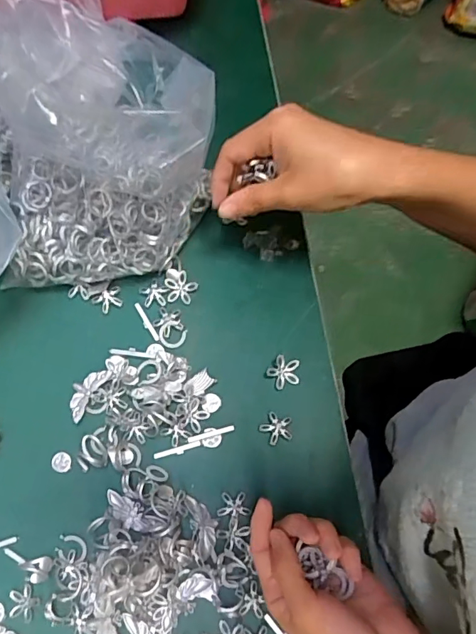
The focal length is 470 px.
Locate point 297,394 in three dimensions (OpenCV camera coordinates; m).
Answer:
(0.045, 0.065, 0.376)

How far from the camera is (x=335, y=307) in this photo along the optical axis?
48.97 inches

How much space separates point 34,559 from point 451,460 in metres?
0.28

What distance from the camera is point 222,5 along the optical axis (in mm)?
528

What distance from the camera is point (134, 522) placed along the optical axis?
0.32m

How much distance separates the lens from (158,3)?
50.1 cm

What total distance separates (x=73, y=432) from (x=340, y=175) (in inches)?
10.26

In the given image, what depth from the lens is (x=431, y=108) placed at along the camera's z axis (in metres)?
1.55

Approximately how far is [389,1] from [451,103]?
1.210ft

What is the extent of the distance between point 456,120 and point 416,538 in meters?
1.49

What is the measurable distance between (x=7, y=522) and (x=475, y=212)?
404 millimetres

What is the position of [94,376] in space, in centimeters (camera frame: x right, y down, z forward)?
(-11.6, 5.0, 36.5)

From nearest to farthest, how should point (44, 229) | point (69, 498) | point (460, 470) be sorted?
point (460, 470)
point (69, 498)
point (44, 229)

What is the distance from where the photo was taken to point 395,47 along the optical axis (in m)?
1.63

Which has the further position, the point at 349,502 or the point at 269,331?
the point at 269,331

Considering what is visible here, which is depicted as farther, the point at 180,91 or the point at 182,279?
the point at 182,279

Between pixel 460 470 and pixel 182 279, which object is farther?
pixel 182 279

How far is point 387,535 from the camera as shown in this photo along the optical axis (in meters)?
0.34

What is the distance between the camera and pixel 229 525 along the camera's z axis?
0.33 metres

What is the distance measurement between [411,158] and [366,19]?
4.983 feet

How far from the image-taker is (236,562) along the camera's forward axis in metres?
0.31

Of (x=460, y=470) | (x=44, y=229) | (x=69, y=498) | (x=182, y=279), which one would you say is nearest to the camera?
(x=460, y=470)

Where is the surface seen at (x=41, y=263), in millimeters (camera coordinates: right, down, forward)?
(-157, -38, 375)
